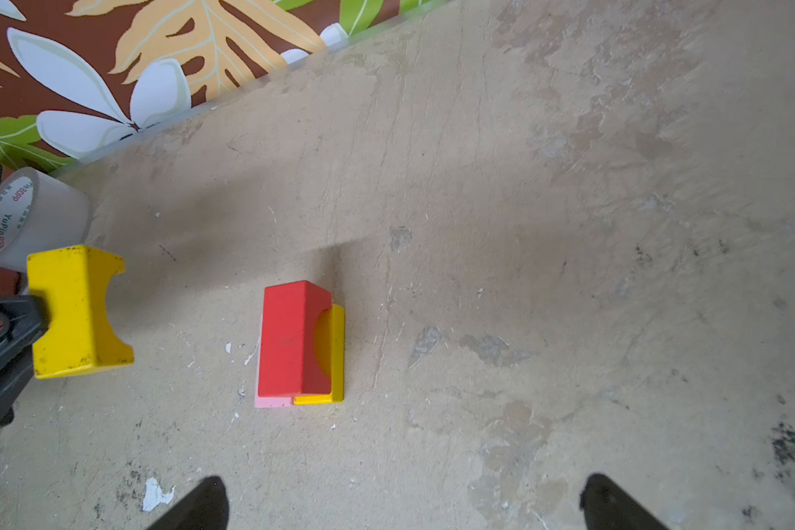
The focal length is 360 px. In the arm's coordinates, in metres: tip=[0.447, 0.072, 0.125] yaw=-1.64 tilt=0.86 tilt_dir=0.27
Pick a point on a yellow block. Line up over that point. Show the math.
Yellow block: pixel (70, 274)
Where the gripper would land: (472, 459)
Offset right in the image ≈ -0.176 m
Offset up in the image ≈ 0.084 m
Image right, in the arm's axes = (cos(yaw), sin(yaw)) = (cos(-1.64), sin(-1.64)) = (-0.069, -0.998)
Image up, in the arm's axes = (-sin(yaw), cos(yaw)) = (0.998, -0.069)
Move = offset right · image right + offset up · image up = -0.176 · (-0.069, -0.998) + 0.084 · (0.998, -0.069) = (0.096, 0.170) m
Goal = tip + move = (0.447, 0.072) + (0.096, 0.170) = (0.543, 0.242) m
Distance to move = √(0.096² + 0.170²) = 0.195 m
Lined up already (within 0.02 m)? 0.195 ≥ 0.02, so no
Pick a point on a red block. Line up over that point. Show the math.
Red block: pixel (292, 376)
Where the gripper would land: (472, 459)
Offset right in the image ≈ -0.086 m
Offset up in the image ≈ 0.040 m
Image right, in the arm's axes = (cos(yaw), sin(yaw)) = (cos(-1.64), sin(-1.64)) = (-0.069, -0.998)
Image up, in the arm's axes = (-sin(yaw), cos(yaw)) = (0.998, -0.069)
Move = offset right · image right + offset up · image up = -0.086 · (-0.069, -0.998) + 0.040 · (0.998, -0.069) = (0.046, 0.083) m
Goal = tip + move = (0.447, 0.072) + (0.046, 0.083) = (0.493, 0.155) m
Distance to move = √(0.046² + 0.083²) = 0.095 m
Lined up already (within 0.02 m)? 0.095 ≥ 0.02, so no
